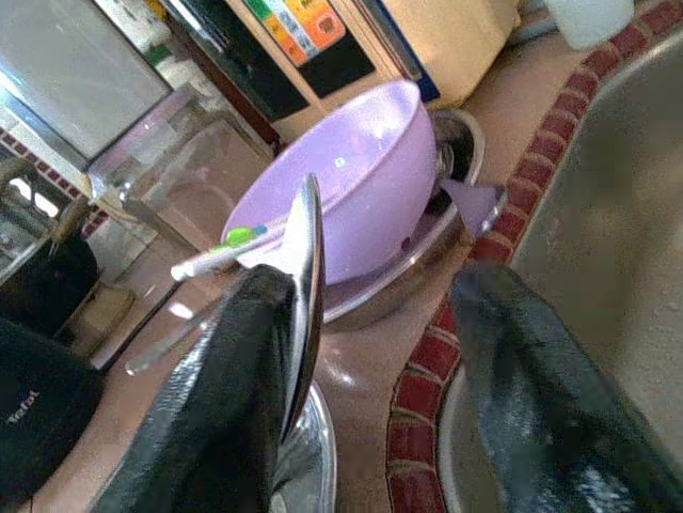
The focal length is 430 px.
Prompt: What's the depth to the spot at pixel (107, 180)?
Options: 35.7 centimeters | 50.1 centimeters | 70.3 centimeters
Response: 35.7 centimeters

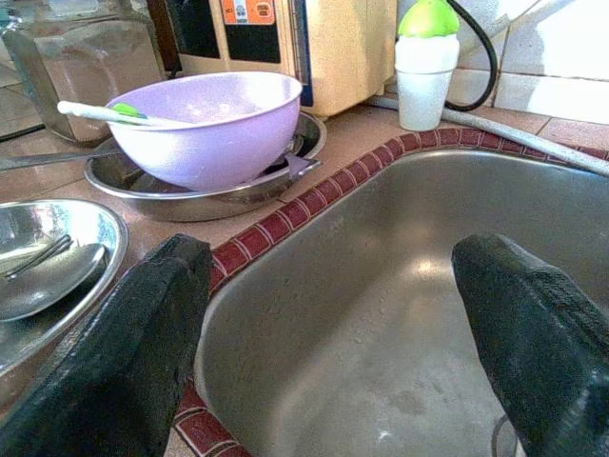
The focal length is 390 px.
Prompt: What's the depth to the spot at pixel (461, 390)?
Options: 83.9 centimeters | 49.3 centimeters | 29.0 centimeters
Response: 29.0 centimeters

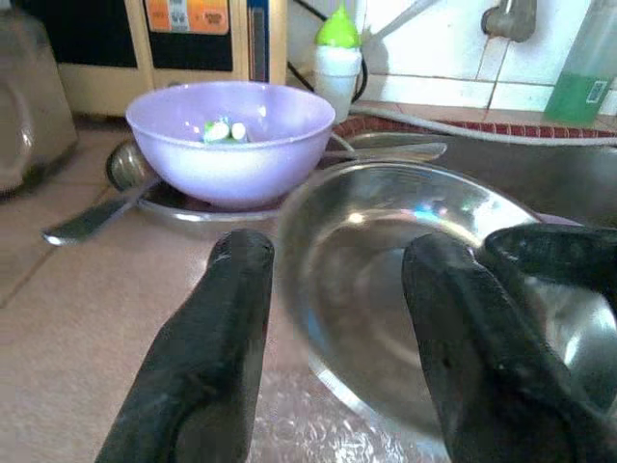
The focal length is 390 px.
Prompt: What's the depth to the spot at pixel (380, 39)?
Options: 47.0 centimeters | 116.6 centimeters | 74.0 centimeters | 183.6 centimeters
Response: 47.0 centimeters

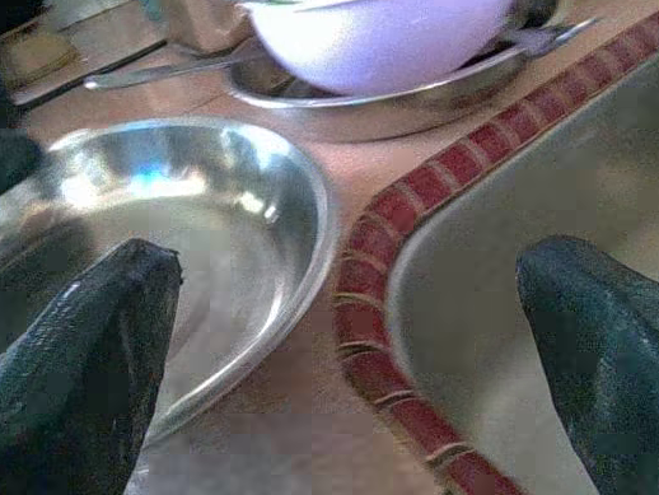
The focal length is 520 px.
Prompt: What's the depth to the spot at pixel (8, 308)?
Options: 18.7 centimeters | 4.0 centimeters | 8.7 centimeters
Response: 18.7 centimeters

